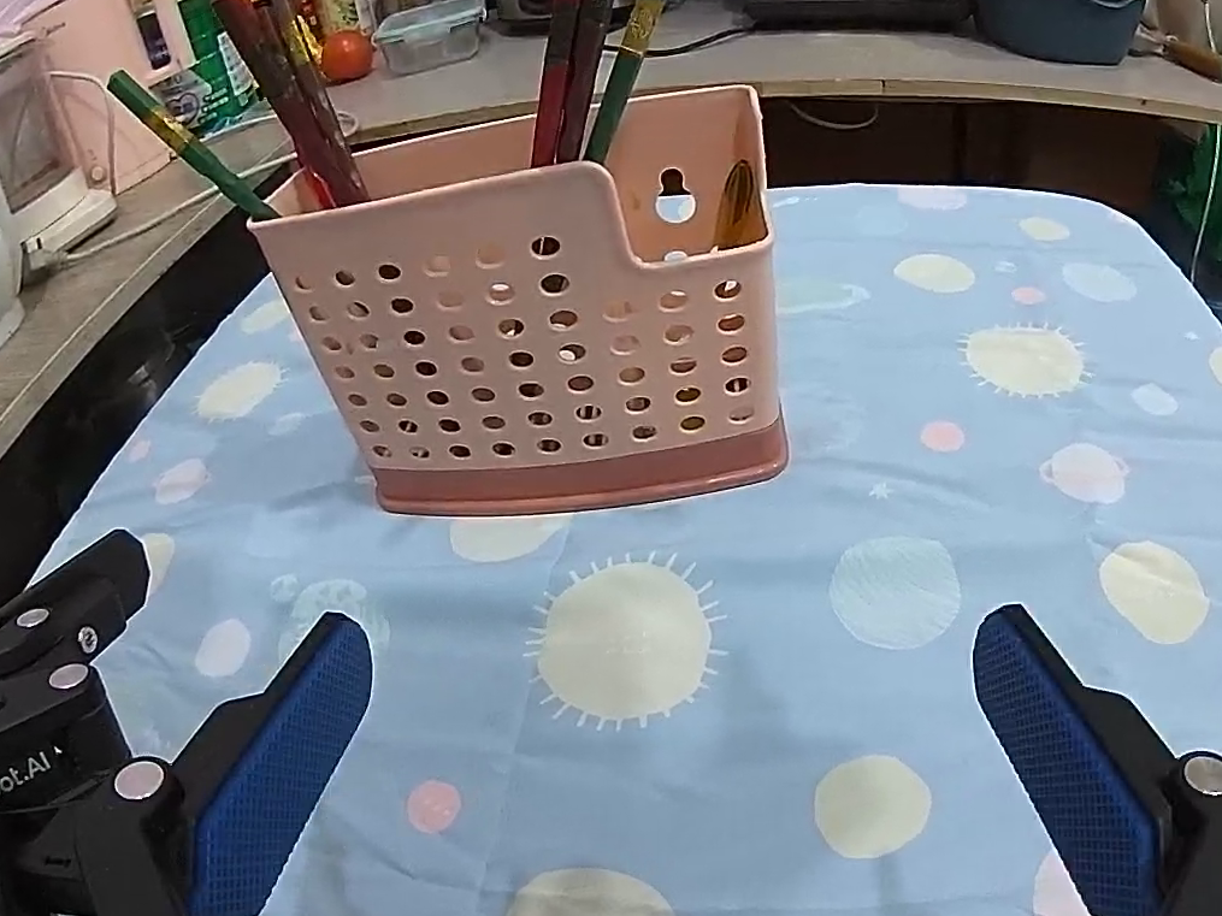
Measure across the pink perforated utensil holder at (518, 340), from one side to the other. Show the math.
True span ~ 15.8 cm
Edge pixels: (498, 123), (562, 509)
Span in the image = sqrt((562 - 498)**2 + (509 - 123)**2) = 391 px
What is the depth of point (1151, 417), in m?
0.299
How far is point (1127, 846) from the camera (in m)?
0.060
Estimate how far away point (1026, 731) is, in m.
0.091
